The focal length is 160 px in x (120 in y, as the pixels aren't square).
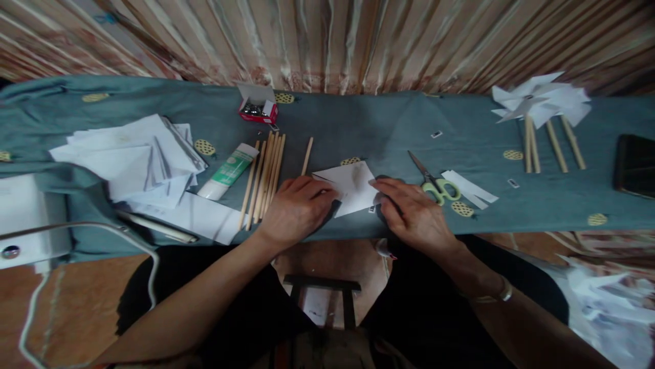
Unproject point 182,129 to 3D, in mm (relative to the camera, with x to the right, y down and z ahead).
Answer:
(-230, -129, 269)

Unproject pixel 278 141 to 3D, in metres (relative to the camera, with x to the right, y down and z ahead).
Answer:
(-0.075, -0.105, 0.277)

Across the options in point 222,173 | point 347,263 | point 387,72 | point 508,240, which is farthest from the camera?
point 508,240

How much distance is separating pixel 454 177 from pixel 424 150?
0.266 feet

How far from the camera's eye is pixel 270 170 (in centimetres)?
26.5

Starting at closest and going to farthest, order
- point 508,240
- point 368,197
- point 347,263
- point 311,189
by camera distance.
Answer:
point 311,189
point 368,197
point 347,263
point 508,240

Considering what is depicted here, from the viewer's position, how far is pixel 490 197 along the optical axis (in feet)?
0.94

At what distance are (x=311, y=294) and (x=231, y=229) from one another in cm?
61.8

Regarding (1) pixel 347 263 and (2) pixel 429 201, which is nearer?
(2) pixel 429 201

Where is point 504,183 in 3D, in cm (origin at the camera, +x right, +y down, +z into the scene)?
(33.1, -1.3, 29.9)

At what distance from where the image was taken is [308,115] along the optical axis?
0.956ft

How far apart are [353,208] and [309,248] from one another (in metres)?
0.50

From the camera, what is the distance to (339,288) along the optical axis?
64.1 centimetres

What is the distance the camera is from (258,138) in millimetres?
279

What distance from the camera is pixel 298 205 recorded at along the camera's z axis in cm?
18.0

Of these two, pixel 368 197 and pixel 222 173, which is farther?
pixel 368 197

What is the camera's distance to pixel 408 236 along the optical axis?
0.681 feet

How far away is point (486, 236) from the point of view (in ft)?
2.54

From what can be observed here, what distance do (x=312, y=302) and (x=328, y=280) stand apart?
120 mm

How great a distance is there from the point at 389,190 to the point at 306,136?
18.1 centimetres

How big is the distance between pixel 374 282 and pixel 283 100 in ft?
2.75

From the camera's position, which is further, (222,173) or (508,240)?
(508,240)

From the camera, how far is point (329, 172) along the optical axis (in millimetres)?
272
